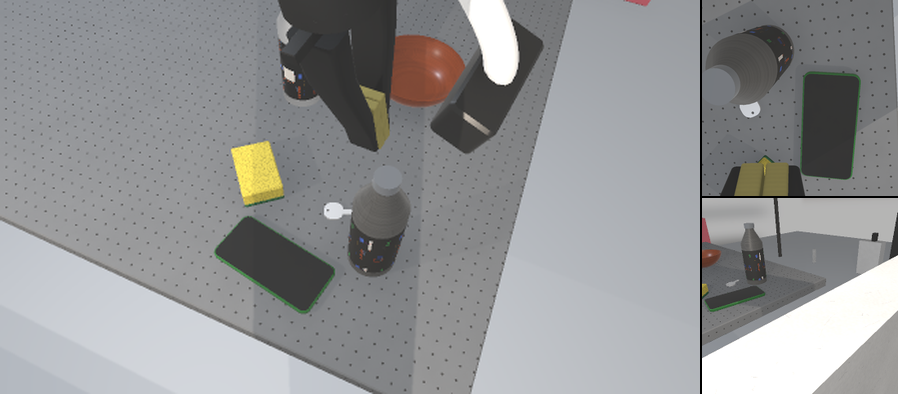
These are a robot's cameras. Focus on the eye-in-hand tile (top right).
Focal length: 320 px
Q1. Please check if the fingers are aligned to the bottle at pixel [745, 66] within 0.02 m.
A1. no

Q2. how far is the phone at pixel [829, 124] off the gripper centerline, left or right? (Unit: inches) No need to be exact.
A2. 2 in right

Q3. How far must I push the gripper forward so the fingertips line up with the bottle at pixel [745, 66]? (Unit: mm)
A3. 176 mm

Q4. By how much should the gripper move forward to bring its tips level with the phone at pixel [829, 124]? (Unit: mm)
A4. 294 mm

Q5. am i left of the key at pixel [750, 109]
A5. no

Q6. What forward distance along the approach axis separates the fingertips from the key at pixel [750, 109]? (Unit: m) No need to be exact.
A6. 0.32 m

